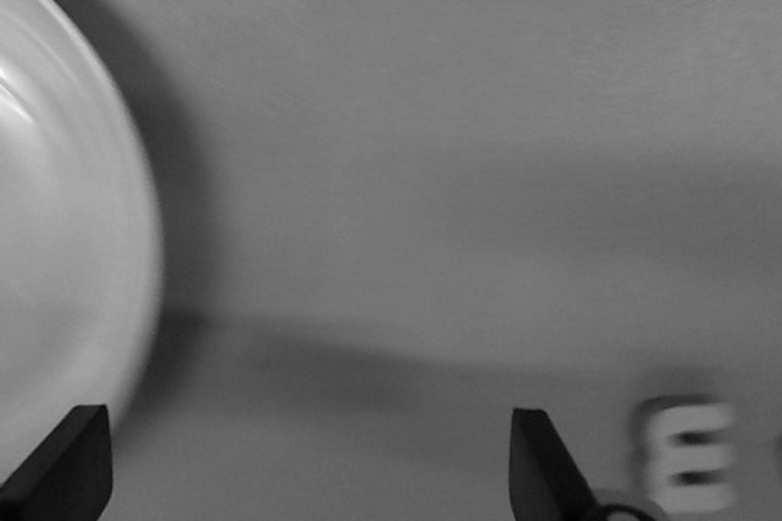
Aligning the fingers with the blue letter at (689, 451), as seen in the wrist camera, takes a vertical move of 0.025 meters down.
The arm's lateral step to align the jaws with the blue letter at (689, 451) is 0.118 meters to the right.
